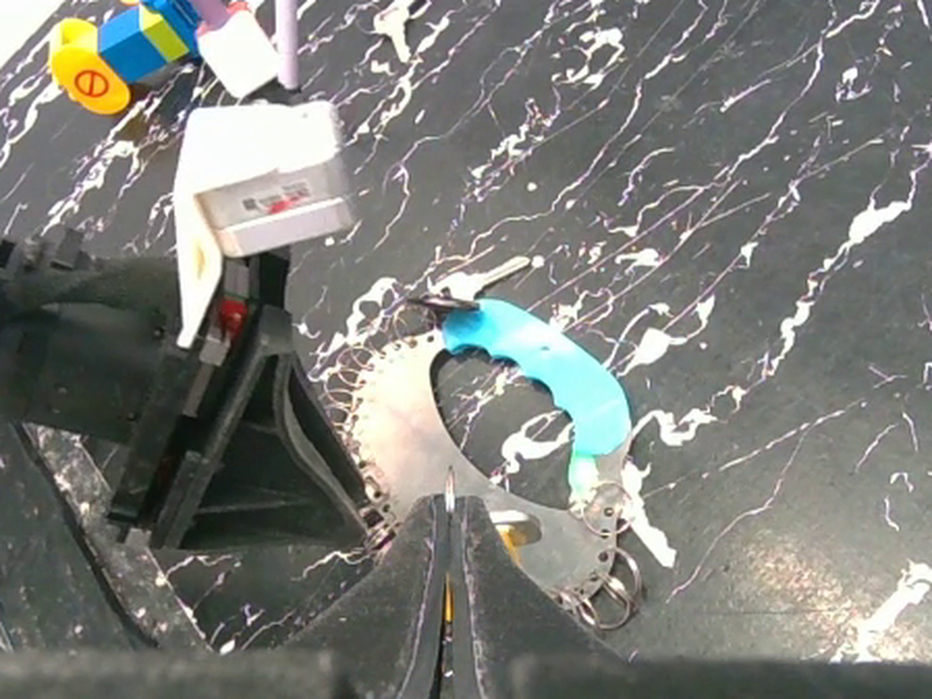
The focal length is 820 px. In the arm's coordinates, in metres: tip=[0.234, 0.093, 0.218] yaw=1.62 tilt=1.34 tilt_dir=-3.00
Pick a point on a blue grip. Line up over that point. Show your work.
Blue grip: pixel (503, 328)
Where the gripper would land: (656, 673)
Gap right in the picture ≈ -0.056 m
Gap up in the picture ≈ 0.166 m
Picture right, in the arm's axes = (cos(yaw), sin(yaw)) = (cos(1.62), sin(1.62)) = (-0.049, 0.999)
Picture up, in the arm's axes = (-sin(yaw), cos(yaw)) = (-0.999, -0.049)
Move = gap right × picture right + gap up × picture up = -0.056 × (-0.049, 0.999) + 0.166 × (-0.999, -0.049) = (-0.163, -0.064) m
New position = tip + move = (0.234, 0.093) + (-0.163, -0.064) = (0.071, 0.029) m
Length of the move = √((-0.163)² + (-0.064)²) = 0.175 m
Already lined up (within 0.02 m)? 0.175 ≥ 0.02, so no
